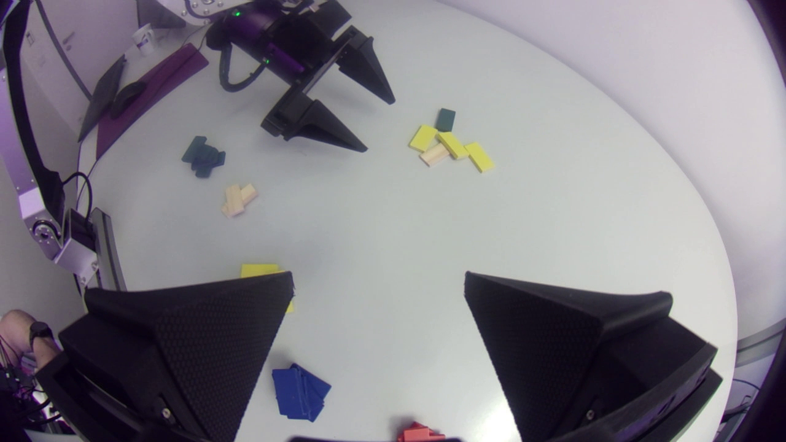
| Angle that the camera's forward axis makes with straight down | 25° |
